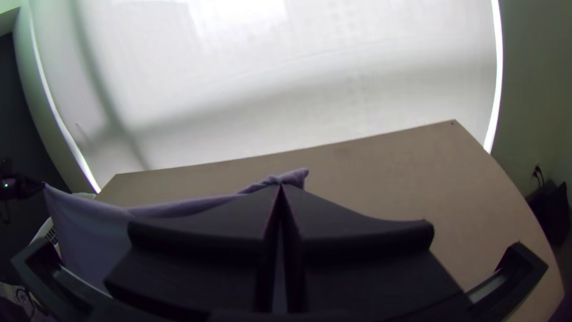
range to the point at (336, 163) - 44.9 centimetres
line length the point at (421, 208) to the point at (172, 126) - 69.5 centimetres
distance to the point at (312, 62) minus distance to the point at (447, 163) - 15.0 centimetres
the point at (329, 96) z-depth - 53.3 centimetres
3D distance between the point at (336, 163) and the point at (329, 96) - 19.0 centimetres
